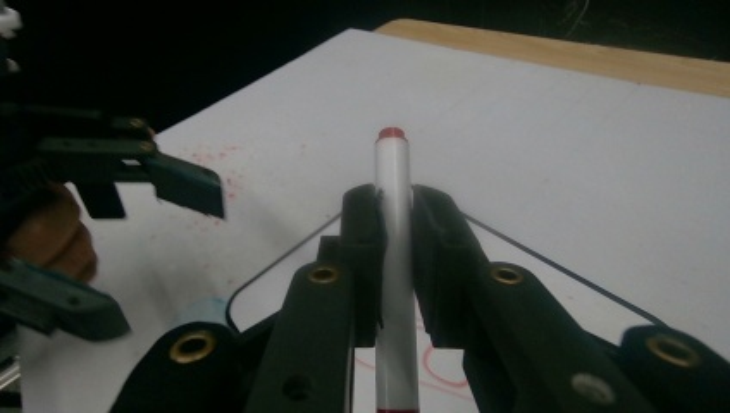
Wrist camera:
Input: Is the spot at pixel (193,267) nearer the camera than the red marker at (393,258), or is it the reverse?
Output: The red marker at (393,258) is in front.
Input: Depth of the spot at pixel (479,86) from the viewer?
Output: Its depth is about 37.5 centimetres.
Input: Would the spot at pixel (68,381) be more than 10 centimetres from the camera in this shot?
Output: yes
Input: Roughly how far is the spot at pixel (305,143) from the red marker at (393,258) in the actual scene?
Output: I get 29.1 centimetres.
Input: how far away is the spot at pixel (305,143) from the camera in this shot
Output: The depth is 36.7 centimetres.
